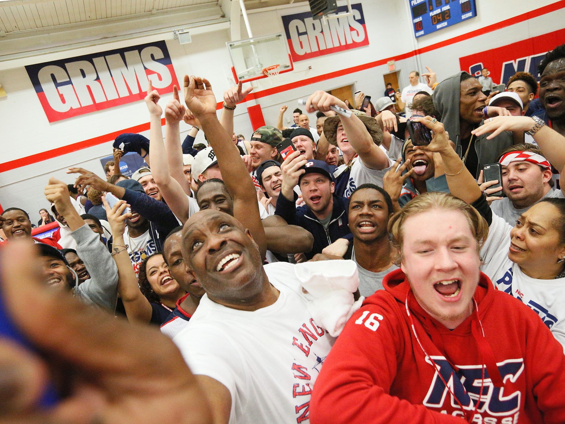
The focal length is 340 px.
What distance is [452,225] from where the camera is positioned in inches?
51.2

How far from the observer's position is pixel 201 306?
146 cm

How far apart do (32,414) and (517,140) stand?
3.42 meters

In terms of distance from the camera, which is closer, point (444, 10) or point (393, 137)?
point (393, 137)

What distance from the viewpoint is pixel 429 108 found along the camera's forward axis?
3.63 metres

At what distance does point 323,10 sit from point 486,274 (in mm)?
9046

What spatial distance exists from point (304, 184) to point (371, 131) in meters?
1.19

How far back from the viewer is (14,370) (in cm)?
22

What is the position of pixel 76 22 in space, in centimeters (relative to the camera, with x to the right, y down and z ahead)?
(-513, -472, 827)

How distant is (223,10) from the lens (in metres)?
9.99

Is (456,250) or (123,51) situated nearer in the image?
(456,250)

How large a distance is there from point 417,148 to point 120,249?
90.8 inches

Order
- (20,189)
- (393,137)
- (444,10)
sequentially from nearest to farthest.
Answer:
(393,137) < (20,189) < (444,10)

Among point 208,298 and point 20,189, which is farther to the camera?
point 20,189

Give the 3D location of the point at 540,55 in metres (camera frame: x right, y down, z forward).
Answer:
(7.21, -4.37, 9.64)

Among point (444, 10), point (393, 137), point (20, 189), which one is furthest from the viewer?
point (444, 10)

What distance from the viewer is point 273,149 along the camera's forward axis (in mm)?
4202

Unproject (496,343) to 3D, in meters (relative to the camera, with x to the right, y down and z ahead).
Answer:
(0.77, 0.47, 1.23)

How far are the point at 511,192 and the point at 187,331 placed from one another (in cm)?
221

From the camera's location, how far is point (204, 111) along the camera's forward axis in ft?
6.51

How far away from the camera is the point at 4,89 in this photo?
7.90 m

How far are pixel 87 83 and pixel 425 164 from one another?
29.8 ft

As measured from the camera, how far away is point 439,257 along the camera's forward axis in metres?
1.27
